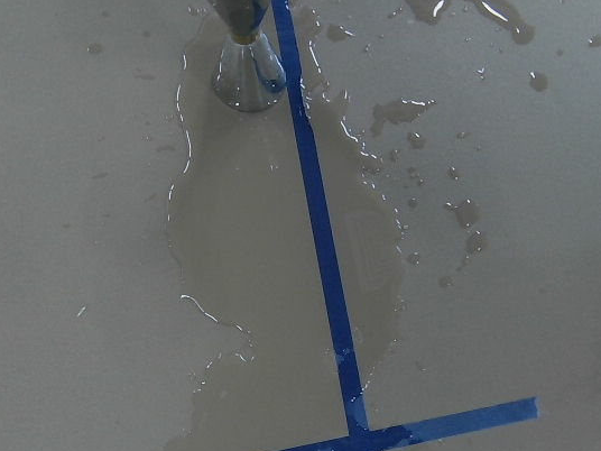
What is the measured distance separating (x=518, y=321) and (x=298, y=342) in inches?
4.63

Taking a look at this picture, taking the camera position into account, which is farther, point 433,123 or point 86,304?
point 433,123

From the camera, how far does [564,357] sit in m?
0.274

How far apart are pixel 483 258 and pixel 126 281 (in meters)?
0.190

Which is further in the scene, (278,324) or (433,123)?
(433,123)

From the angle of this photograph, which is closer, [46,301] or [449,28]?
[46,301]

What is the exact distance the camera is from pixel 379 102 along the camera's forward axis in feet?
0.973

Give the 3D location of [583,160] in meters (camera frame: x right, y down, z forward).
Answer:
(0.163, -0.037, 0.295)

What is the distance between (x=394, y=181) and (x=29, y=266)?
0.197 metres

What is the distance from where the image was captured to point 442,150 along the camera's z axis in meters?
0.293

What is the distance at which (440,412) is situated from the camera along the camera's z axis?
0.266m

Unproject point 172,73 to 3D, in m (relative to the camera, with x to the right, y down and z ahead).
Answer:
(-0.072, -0.086, 0.294)

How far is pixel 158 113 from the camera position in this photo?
0.948ft

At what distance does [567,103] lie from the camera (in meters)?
0.302

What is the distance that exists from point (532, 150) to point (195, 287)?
203 mm

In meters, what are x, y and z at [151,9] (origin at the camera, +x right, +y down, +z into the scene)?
(-0.086, -0.125, 0.301)

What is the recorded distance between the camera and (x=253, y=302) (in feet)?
0.892

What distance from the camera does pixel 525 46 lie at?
1.010 ft

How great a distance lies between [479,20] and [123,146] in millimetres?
220

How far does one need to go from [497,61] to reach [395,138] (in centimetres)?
8.0

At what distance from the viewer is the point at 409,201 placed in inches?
11.27
